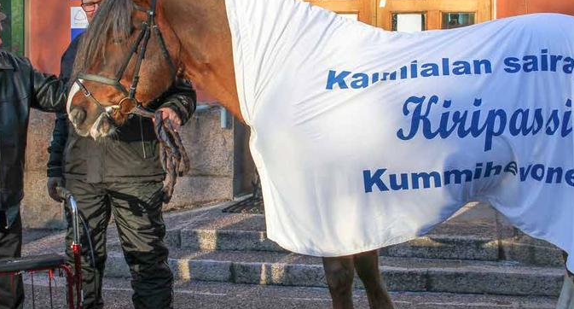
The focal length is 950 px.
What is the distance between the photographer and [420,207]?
4411mm

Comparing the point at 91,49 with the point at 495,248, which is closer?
the point at 91,49

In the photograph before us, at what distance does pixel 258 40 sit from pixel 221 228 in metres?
3.64

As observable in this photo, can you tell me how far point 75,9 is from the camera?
31.0ft

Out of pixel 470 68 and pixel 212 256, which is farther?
pixel 212 256

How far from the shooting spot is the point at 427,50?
4475 mm

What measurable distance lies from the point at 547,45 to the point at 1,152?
2685 mm

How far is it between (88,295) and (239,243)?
2.75 m

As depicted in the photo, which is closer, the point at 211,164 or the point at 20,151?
the point at 20,151

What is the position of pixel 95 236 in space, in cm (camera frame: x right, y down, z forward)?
(-103, 44, 508)

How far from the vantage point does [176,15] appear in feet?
14.9

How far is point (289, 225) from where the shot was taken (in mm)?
4380

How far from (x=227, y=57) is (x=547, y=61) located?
59.3 inches

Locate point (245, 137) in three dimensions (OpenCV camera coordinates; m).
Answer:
(-0.42, -0.17, 9.42)

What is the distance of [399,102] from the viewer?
434 centimetres

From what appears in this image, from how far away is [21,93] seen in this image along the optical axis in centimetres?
478

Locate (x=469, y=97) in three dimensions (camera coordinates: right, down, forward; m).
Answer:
(0.84, -0.26, 4.36)

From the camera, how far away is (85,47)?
4.44 metres

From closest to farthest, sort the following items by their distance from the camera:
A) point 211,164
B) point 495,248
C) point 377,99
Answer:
point 377,99, point 495,248, point 211,164

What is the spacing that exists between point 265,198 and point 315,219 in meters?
0.27

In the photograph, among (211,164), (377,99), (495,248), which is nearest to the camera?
(377,99)

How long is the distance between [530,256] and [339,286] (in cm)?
296

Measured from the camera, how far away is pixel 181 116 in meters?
4.67
